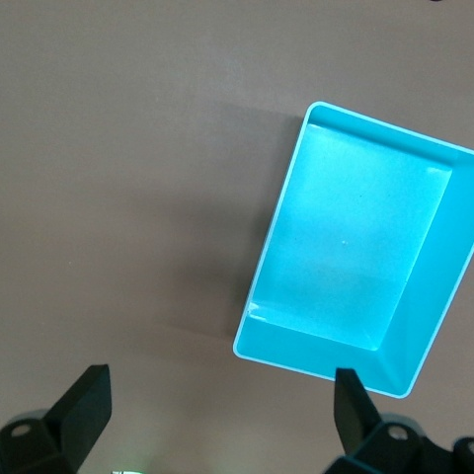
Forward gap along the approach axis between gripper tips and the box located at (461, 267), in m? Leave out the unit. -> 0.298
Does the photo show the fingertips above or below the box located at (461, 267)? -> below
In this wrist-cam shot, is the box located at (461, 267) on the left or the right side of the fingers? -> right
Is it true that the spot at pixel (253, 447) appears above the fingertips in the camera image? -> no
